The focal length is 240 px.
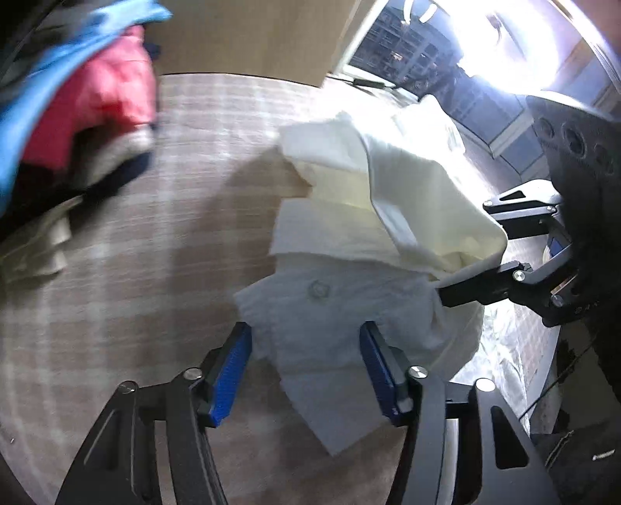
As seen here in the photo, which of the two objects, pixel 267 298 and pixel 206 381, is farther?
pixel 267 298

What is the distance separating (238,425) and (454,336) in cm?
13.6

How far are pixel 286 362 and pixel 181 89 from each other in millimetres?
318

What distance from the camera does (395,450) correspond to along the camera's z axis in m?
0.118

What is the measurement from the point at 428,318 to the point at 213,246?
0.138 metres

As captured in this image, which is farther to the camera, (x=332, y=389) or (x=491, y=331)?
(x=491, y=331)

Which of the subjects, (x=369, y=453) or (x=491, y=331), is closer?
(x=369, y=453)

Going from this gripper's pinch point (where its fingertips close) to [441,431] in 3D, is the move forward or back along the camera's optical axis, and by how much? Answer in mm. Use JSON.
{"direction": "back", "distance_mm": 85}

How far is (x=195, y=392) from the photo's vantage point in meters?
0.064

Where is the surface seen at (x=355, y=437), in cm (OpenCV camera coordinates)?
(2.9, 10.6, 11.6)

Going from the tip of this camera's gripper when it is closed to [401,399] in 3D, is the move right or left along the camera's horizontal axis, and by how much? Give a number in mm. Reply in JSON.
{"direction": "right", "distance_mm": 31}

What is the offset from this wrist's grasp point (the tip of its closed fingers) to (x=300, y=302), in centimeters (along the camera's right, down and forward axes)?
(-0.4, -1.3, 0.1)

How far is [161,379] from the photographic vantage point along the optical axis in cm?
9.9

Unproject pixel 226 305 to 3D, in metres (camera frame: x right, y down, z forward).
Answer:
(-0.047, 0.024, 0.129)

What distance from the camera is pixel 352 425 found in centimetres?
11.8

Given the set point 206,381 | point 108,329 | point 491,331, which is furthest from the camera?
point 491,331

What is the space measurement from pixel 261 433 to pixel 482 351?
210 mm

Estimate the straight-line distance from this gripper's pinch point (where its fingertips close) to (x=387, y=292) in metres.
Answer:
0.050

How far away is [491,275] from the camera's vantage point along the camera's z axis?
0.099 m

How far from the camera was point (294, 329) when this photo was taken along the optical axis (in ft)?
0.418

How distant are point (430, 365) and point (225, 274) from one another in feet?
0.448

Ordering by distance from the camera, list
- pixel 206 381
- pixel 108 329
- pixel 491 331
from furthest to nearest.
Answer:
pixel 491 331
pixel 108 329
pixel 206 381

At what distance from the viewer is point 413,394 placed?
68mm

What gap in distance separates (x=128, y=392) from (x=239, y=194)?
14.6 cm

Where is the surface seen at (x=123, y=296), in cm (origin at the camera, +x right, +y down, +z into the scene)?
(-10.9, 1.9, 10.9)

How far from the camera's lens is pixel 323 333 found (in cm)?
12.9

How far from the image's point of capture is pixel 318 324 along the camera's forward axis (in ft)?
0.425
